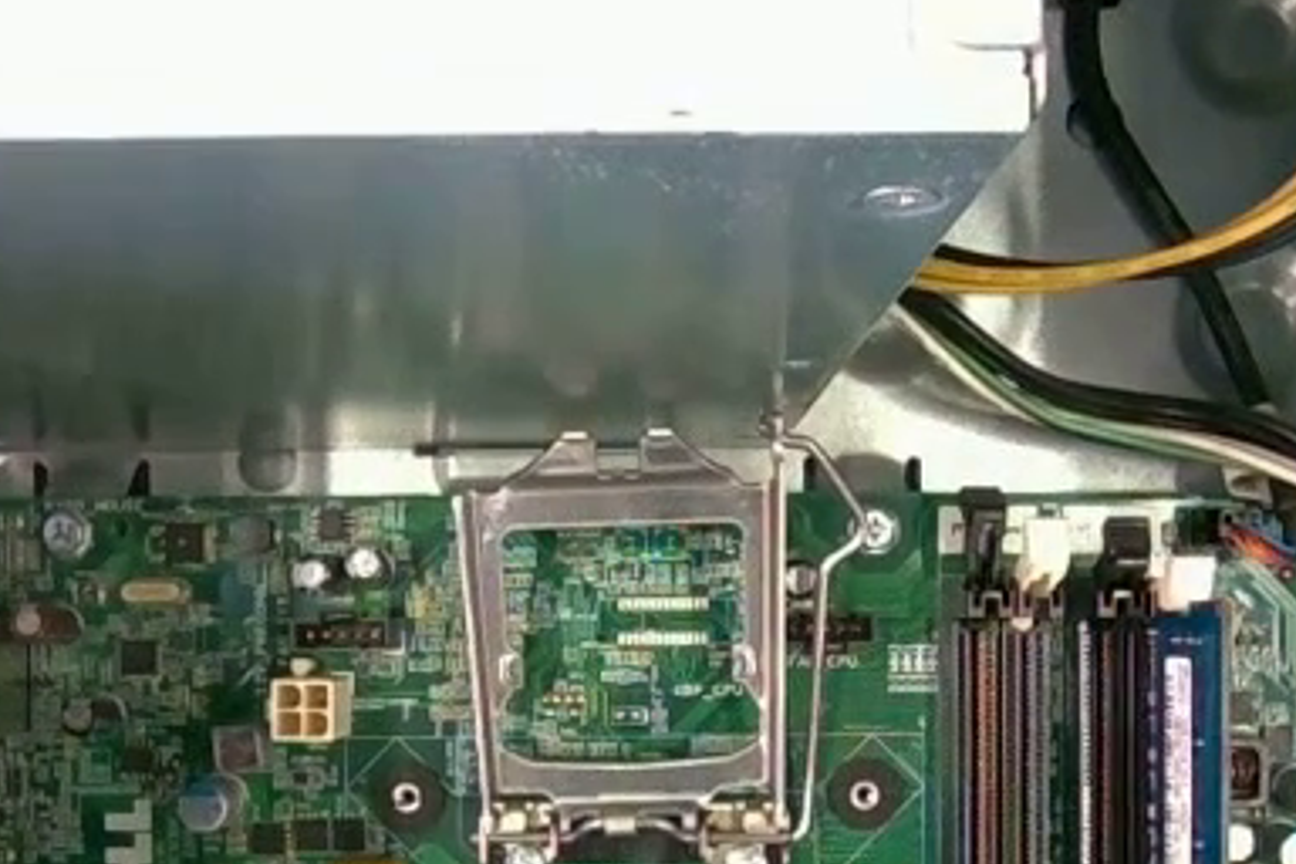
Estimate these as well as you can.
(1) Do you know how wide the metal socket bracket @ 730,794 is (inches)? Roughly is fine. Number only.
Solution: 2
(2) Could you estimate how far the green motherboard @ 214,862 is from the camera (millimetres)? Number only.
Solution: 221
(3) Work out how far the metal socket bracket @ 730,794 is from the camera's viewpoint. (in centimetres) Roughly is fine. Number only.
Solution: 22
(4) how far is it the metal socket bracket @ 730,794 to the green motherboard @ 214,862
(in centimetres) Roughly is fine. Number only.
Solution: 9
